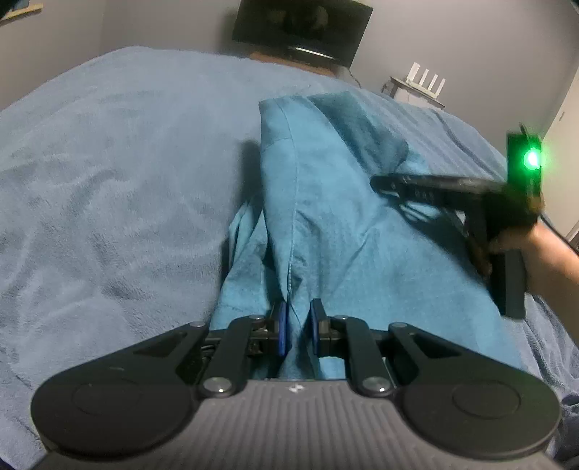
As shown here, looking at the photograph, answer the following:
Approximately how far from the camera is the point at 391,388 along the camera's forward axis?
58 millimetres

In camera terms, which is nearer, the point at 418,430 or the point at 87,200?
the point at 418,430

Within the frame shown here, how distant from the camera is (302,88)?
25.22 inches

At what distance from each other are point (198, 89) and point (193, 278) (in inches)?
17.89

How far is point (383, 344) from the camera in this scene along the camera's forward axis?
9.5cm

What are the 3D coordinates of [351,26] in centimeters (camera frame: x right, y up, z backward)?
(33.5, 128.4, -120.3)

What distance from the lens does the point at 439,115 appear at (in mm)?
895

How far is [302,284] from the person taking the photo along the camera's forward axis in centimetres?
15.8

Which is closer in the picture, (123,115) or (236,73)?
(123,115)

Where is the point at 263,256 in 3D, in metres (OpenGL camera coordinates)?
(-0.020, -0.010, -0.170)

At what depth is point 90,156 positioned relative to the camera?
0.253 m

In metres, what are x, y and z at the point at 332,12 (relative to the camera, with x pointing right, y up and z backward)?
(0.216, 1.341, -1.140)

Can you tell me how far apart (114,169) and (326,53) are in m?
1.581

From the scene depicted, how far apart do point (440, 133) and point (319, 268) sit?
88.3cm

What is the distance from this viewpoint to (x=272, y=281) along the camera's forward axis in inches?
6.41

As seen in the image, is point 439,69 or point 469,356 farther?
point 439,69

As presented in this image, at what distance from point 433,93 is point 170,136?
1.903 metres

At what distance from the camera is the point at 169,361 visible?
0.216 ft

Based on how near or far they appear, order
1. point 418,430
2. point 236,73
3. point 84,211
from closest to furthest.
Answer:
point 418,430, point 84,211, point 236,73

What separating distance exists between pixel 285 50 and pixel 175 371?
174.3cm

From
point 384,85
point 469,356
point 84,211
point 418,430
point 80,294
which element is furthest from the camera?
point 384,85

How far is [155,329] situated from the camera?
0.173m

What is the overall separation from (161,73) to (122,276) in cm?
57.8
